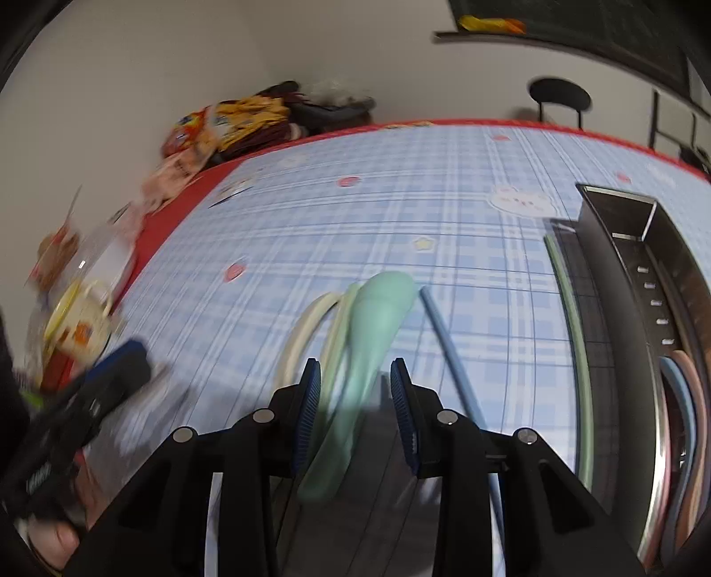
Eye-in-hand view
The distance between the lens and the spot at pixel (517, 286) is 6.0 inches.
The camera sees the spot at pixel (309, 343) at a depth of 6.7 inches.
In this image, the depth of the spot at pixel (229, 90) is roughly 29.9 inches.
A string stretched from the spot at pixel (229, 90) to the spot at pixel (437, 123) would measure 35.2 inches.
